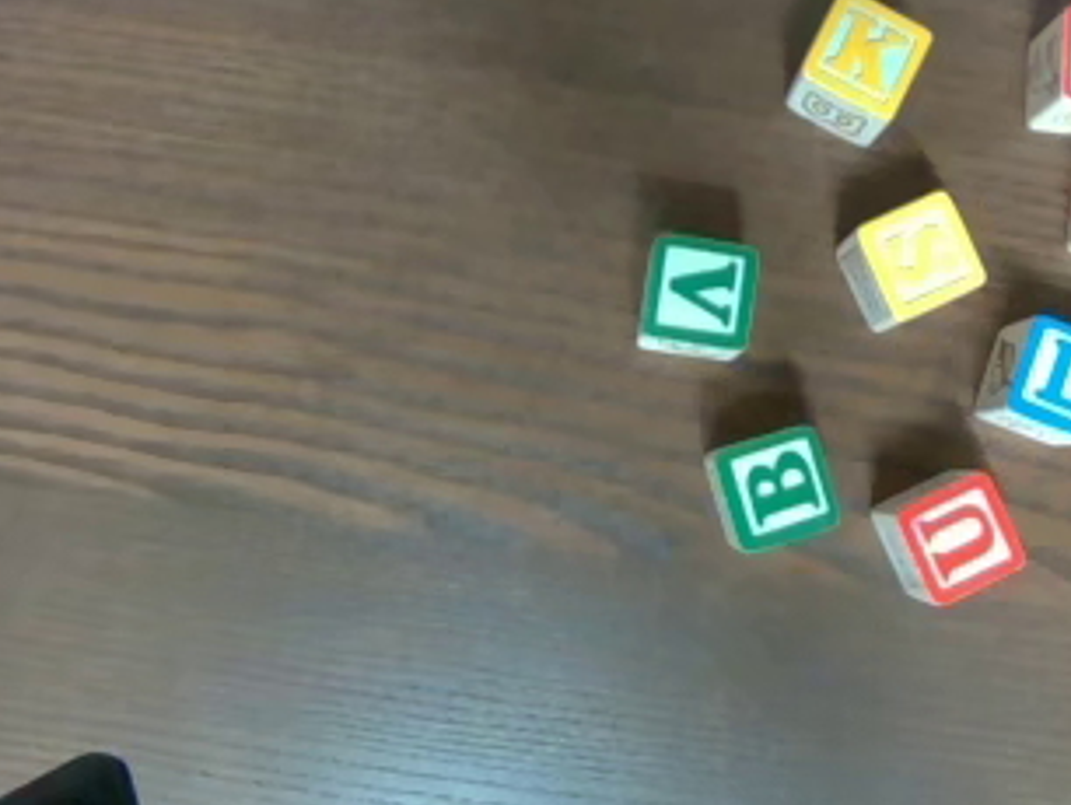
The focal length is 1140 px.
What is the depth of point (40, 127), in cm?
33.9
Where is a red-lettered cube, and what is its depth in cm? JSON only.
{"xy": [946, 530], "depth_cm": 32.4}
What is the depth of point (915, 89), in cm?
36.0
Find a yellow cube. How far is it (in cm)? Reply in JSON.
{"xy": [908, 257], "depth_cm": 32.7}
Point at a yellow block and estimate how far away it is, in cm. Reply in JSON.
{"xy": [869, 47], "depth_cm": 32.9}
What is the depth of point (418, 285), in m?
0.345
